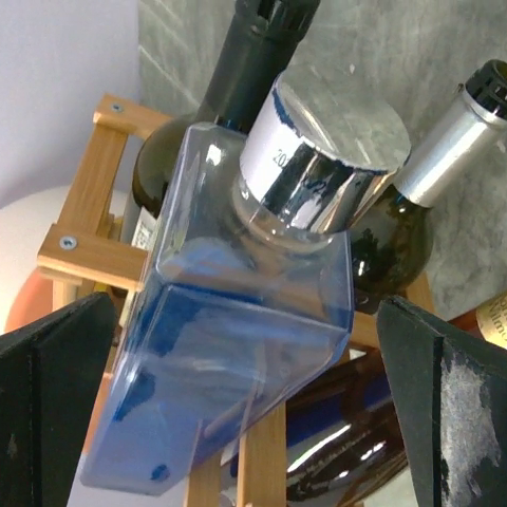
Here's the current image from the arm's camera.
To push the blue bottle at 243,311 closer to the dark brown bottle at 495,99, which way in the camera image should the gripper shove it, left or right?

Right.

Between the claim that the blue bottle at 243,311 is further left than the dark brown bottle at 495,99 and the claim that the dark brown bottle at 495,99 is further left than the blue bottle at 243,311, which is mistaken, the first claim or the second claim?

The second claim.

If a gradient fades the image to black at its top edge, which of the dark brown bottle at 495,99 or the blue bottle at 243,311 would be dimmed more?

The dark brown bottle.

